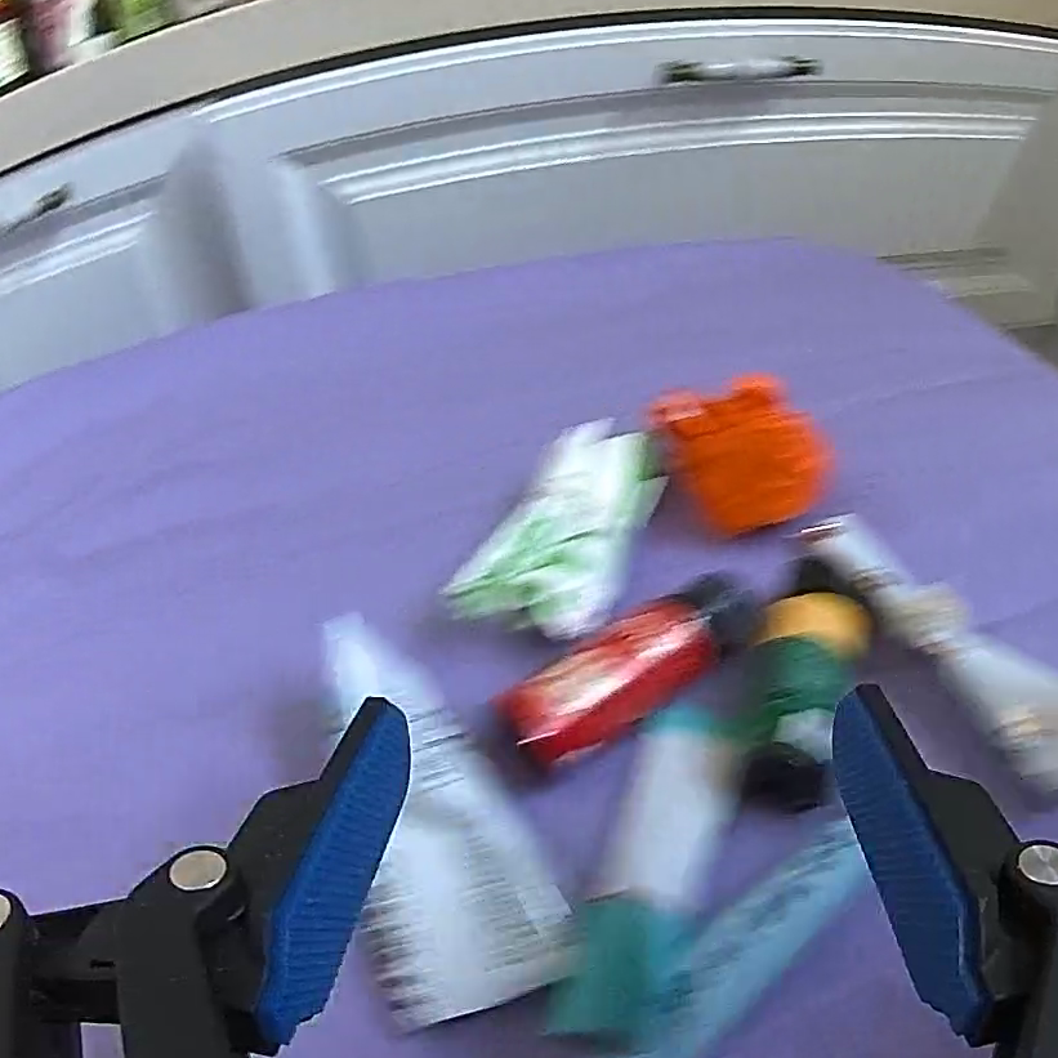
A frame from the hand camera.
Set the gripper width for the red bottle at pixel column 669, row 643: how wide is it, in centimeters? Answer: 2.3 centimeters
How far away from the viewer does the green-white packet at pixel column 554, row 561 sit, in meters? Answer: 0.205 meters
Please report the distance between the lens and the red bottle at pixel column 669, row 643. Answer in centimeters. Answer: 18.6 centimeters
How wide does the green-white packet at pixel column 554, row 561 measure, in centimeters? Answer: 3.6 centimeters
